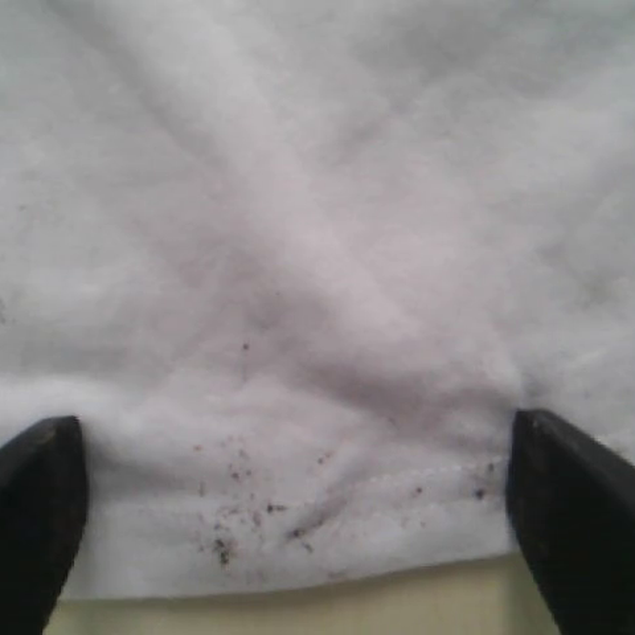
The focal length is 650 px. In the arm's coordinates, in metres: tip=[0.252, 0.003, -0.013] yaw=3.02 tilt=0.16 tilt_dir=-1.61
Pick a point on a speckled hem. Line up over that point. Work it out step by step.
Speckled hem: pixel (294, 495)
Where the gripper would land: (300, 459)
Gap right in the image ≈ -0.001 m
Gap up in the image ≈ -0.007 m
Image right, in the arm's axes = (cos(yaw), sin(yaw)) = (cos(3.02), sin(3.02)) = (-0.993, 0.121)
Image up, in the arm's axes = (-sin(yaw), cos(yaw)) = (-0.121, -0.993)
Move = gap right · image right + gap up · image up = -0.001 · (-0.993, 0.121) + (-0.007) · (-0.121, -0.993) = (0.002, 0.007) m
New position = tip + move = (0.252, 0.003) + (0.002, 0.007) = (0.254, 0.010) m
Distance to move = √(0.002² + 0.007²) = 0.007 m
Lined up before moving (within 0.02 m)? 0.007 < 0.02, so yes
